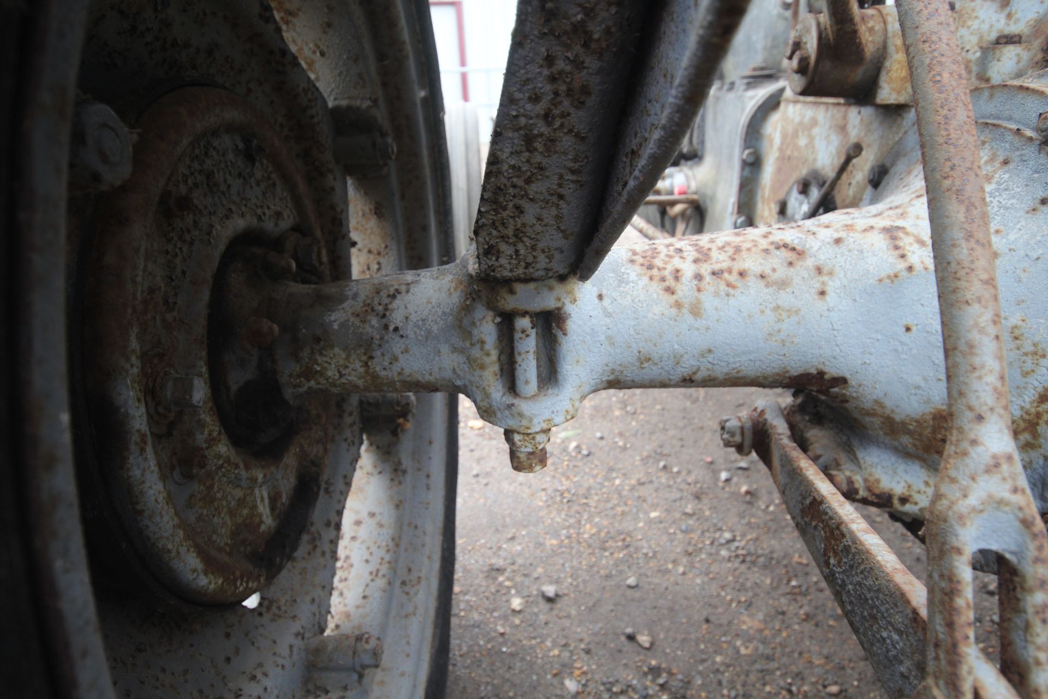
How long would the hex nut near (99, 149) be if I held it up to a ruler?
approximately 0.04 m
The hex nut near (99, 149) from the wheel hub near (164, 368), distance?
approximately 0.19 m
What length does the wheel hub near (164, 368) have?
approximately 0.35 m
